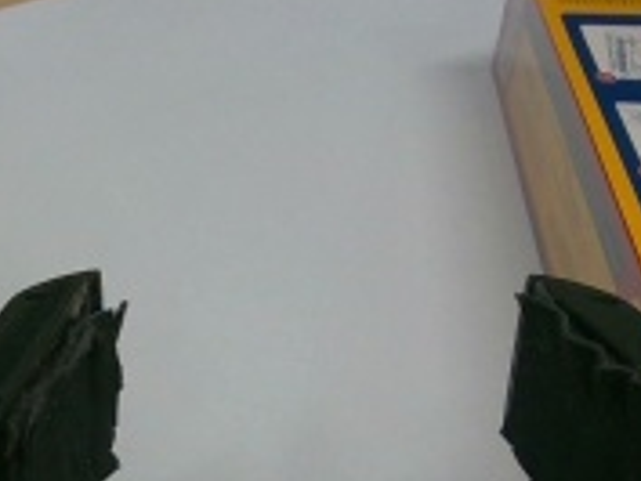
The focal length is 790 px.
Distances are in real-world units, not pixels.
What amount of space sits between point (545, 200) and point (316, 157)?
0.09 m

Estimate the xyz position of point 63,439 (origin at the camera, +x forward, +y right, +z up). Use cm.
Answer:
(7.9, -2.7, -2.1)

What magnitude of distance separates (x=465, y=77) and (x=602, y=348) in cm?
30.0

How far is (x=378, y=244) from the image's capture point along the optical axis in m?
0.28

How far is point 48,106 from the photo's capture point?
1.143 ft

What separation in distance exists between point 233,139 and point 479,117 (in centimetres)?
10.5

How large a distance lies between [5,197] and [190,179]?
0.07 metres

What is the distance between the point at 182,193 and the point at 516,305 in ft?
0.42

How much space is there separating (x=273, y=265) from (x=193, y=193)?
52 millimetres

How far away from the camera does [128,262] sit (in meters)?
0.27

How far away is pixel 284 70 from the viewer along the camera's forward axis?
37.6 centimetres

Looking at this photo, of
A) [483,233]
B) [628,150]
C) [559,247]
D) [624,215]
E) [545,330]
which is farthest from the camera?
[483,233]

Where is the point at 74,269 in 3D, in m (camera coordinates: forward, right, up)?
(0.264, -0.085, -0.010)

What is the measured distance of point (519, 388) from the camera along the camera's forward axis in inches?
4.03

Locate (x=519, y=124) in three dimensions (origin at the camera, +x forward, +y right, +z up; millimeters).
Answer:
(319, 76, 44)

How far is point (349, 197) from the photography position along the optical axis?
30.1 cm

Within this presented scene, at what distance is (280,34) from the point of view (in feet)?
1.33

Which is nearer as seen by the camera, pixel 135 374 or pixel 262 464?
pixel 262 464

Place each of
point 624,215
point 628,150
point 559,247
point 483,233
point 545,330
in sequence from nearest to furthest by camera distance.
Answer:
point 545,330 < point 624,215 < point 628,150 < point 559,247 < point 483,233

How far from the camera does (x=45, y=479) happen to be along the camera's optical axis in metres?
0.07

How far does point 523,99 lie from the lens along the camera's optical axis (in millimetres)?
312

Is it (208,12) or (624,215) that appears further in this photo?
(208,12)

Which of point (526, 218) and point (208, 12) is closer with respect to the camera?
point (526, 218)
